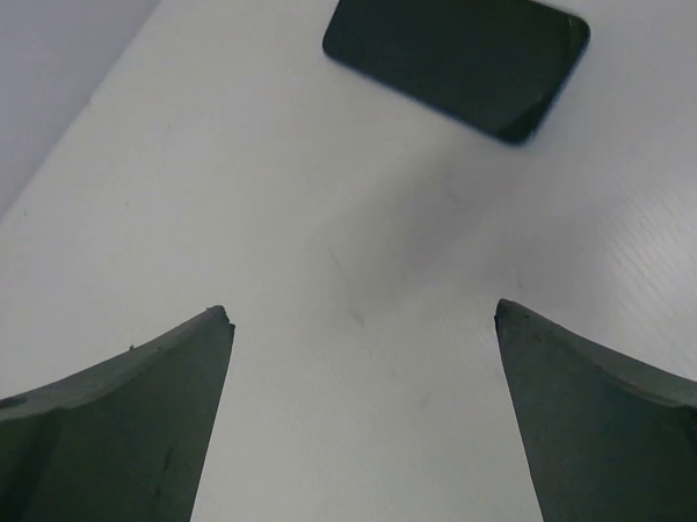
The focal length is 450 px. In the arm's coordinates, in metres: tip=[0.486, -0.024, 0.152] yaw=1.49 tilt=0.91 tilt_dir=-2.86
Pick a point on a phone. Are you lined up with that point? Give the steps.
Phone: at (486, 55)
Where the gripper would land if lowered straight down: (458, 276)
Error right in the image ≈ 0.017 m
Error up in the image ≈ 0.123 m
Image right, in the arm's axes = (cos(yaw), sin(yaw)) = (cos(1.49), sin(1.49)) = (0.081, 0.997)
Image up, in the arm's axes = (-sin(yaw), cos(yaw)) = (-0.997, 0.081)
Move = error right × image right + error up × image up = 0.017 × (0.081, 0.997) + 0.123 × (-0.997, 0.081) = (-0.121, 0.027) m
Goal = tip + move = (0.486, -0.024) + (-0.121, 0.027) = (0.365, 0.003) m
Distance to move = √((-0.121)² + 0.027²) = 0.124 m
Lined up (within 0.02 m)? 0.124 ≥ 0.02, so no
